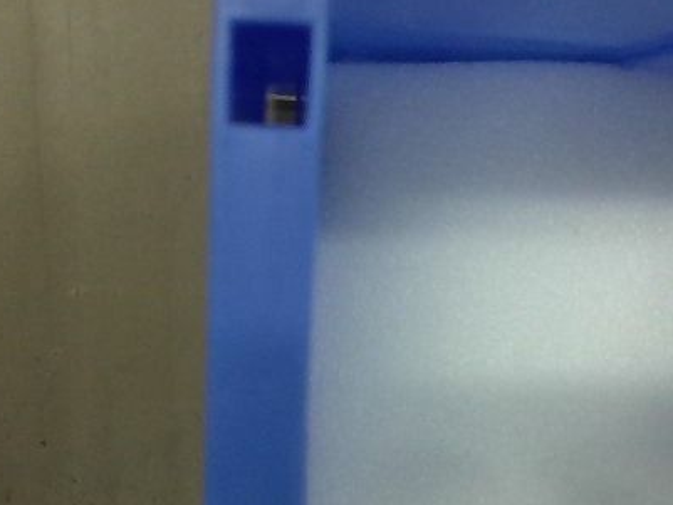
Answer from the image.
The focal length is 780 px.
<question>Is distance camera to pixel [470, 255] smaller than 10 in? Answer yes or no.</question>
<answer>Yes.</answer>
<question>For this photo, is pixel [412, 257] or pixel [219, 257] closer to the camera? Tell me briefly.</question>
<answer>It looks like pixel [219, 257] is nearer.</answer>
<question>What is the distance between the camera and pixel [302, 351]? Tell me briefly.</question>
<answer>The camera is 3.2 in from pixel [302, 351].</answer>
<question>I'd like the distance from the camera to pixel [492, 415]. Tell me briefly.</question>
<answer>7.9 in.</answer>
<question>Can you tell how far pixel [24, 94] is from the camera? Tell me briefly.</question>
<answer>The depth is 8.1 in.</answer>
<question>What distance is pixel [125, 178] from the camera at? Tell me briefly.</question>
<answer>It's about 8.3 in away.</answer>
